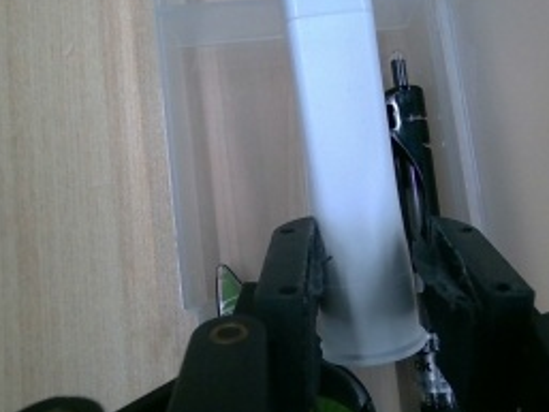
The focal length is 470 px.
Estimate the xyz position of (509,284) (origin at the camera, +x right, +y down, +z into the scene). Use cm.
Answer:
(3.7, 1.2, 6.9)

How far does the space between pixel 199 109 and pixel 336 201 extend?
0.063 meters

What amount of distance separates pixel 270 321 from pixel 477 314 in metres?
0.032

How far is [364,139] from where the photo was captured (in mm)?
93

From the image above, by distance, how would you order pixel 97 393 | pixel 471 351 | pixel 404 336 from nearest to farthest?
pixel 471 351
pixel 404 336
pixel 97 393

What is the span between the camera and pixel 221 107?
138 millimetres

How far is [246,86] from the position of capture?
13.9cm

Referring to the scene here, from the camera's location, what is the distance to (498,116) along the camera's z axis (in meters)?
0.135

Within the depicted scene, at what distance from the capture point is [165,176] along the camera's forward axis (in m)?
0.137

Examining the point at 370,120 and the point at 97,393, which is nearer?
the point at 370,120

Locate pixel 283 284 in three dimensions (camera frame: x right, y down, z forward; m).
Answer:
(0.002, 0.013, 0.076)

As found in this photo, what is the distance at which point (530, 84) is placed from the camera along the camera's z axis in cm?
13.5

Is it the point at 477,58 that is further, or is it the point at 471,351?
the point at 477,58

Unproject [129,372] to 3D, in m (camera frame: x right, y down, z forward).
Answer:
(-0.039, 0.046, 0.131)

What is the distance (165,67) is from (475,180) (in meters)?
0.097

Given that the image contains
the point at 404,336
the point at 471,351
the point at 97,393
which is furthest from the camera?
the point at 97,393

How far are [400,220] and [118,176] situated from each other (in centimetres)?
8.3

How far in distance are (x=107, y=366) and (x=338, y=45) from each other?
0.103 meters

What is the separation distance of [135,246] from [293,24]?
2.94 inches

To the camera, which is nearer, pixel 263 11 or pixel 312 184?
pixel 312 184

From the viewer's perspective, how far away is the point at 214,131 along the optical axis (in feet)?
0.451

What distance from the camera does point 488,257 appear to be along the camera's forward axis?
0.078 meters

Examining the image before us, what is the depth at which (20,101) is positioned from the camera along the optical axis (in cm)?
14.1
